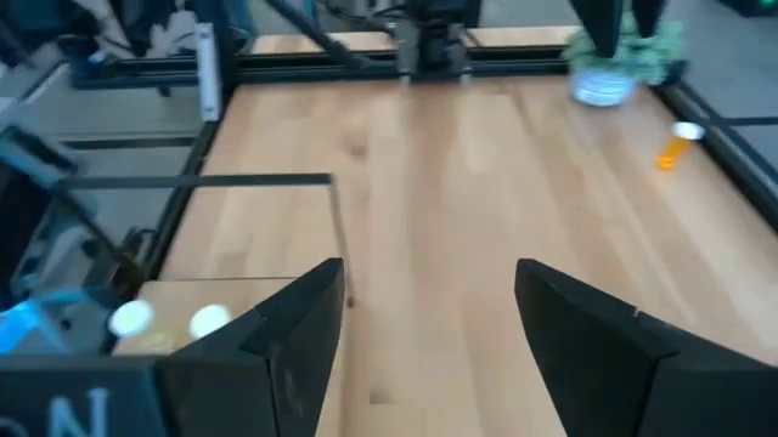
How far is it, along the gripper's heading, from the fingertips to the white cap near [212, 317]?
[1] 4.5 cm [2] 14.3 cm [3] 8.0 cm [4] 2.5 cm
[2] 14.3 cm
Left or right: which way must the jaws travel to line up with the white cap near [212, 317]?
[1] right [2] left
[2] left
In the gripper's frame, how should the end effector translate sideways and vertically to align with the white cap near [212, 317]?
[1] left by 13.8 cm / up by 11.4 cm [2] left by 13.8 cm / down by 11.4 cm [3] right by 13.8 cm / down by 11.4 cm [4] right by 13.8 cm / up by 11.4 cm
[2] left by 13.8 cm / down by 11.4 cm
